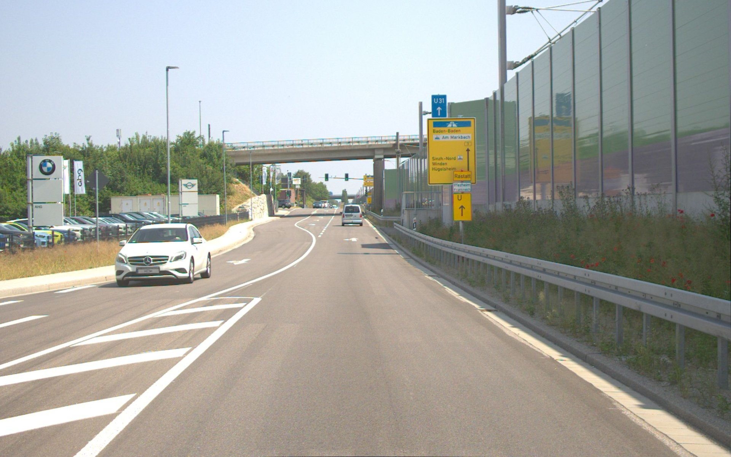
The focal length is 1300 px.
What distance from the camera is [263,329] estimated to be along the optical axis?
1712 centimetres

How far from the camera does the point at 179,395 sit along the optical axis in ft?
35.2

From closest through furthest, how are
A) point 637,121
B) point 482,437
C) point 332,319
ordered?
point 482,437 < point 332,319 < point 637,121

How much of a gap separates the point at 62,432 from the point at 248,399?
194cm

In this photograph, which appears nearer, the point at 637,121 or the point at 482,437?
the point at 482,437

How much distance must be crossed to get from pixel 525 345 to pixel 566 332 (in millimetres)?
1429

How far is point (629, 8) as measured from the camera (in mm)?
29282

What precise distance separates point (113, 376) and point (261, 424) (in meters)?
3.20

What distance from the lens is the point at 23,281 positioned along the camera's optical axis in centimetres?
3232

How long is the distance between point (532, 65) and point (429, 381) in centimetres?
4019

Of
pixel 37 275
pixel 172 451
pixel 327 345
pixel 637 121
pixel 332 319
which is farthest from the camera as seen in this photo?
pixel 37 275

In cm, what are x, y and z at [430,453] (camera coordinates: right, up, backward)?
(41, -141, -807)

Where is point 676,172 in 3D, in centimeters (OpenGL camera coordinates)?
(609, 98, -2530)

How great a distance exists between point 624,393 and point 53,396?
4.77 m

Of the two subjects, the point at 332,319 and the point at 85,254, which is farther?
the point at 85,254

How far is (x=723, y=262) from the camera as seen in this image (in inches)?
643

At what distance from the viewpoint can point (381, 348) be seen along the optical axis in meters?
14.6

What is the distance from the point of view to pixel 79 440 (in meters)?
8.53

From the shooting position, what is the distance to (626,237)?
2313 centimetres

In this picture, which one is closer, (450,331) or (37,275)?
(450,331)

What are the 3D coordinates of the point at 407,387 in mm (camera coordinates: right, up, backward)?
(383, -1396, -11220)

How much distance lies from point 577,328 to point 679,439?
24.7 feet

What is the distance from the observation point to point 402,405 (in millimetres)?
10339
